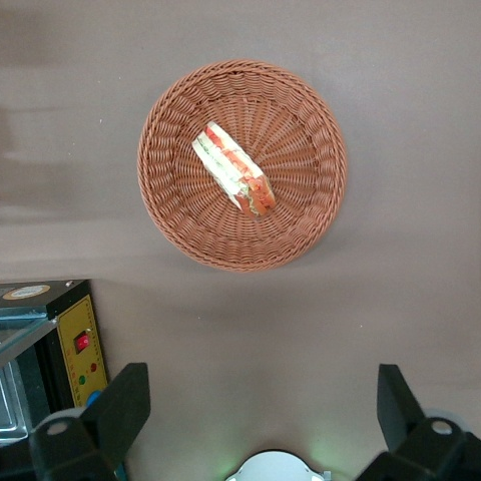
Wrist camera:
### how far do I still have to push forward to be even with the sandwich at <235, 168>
around 13.6 inches

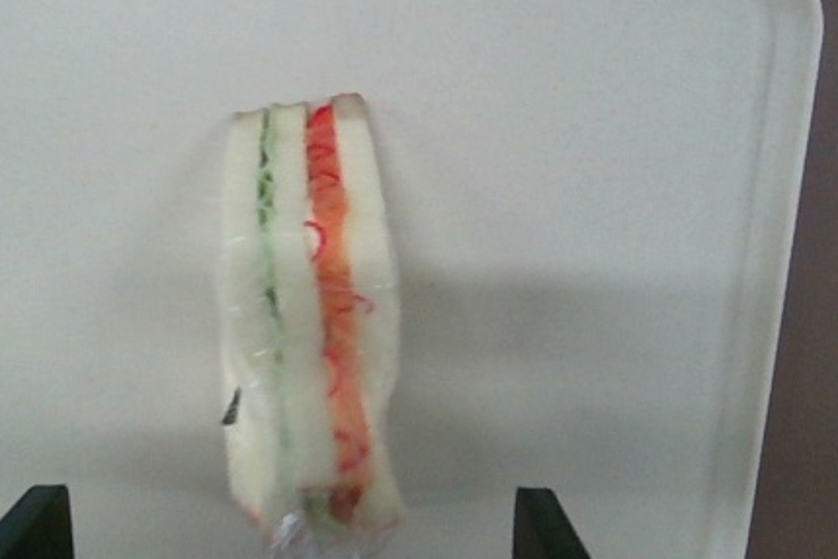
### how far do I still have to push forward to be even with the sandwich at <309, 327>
around 2.9 inches

